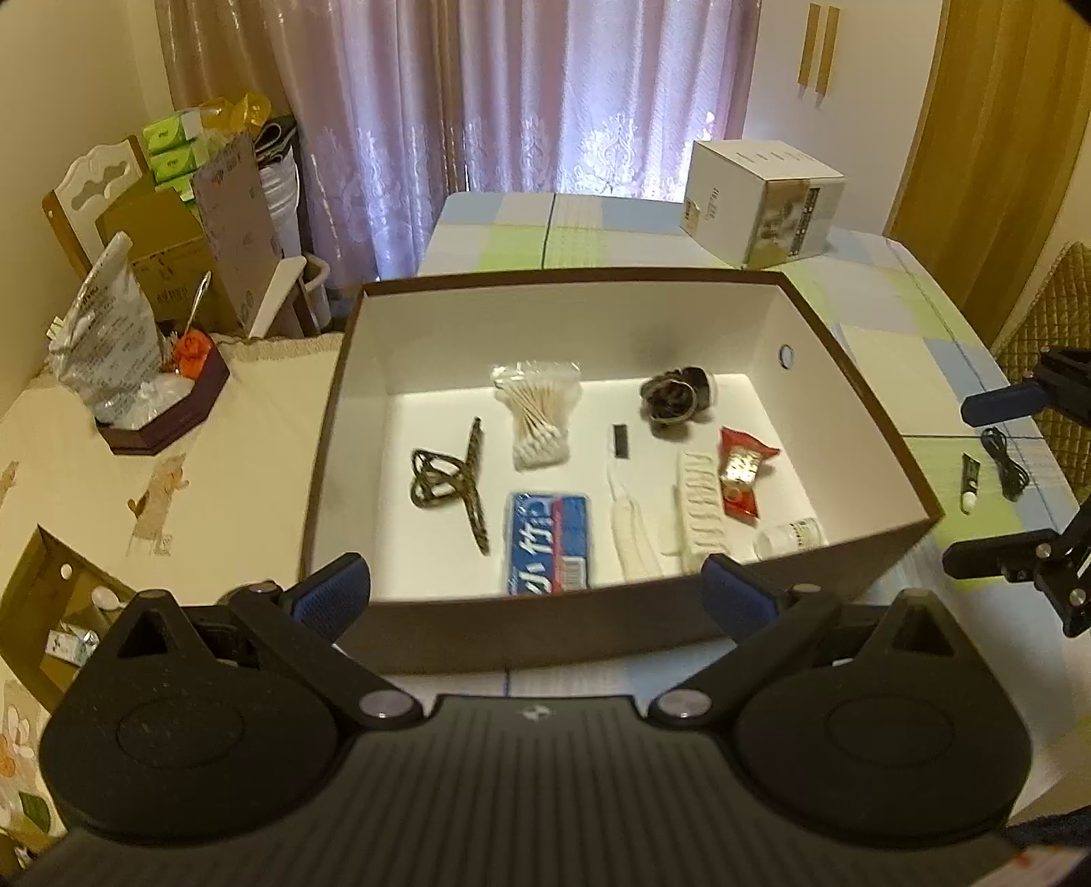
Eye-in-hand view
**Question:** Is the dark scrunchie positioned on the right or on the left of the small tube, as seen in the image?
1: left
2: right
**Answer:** 1

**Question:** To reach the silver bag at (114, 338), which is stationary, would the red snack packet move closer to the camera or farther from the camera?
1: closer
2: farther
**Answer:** 2

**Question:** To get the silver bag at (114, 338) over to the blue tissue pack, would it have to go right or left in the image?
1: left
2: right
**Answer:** 2

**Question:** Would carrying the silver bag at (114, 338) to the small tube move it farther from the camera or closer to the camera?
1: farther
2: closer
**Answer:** 2

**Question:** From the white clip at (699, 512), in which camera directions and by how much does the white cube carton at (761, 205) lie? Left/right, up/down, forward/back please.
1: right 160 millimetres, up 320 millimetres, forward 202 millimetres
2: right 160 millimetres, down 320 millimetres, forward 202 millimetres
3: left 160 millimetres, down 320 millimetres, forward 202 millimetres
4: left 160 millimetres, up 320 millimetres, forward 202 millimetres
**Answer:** 1

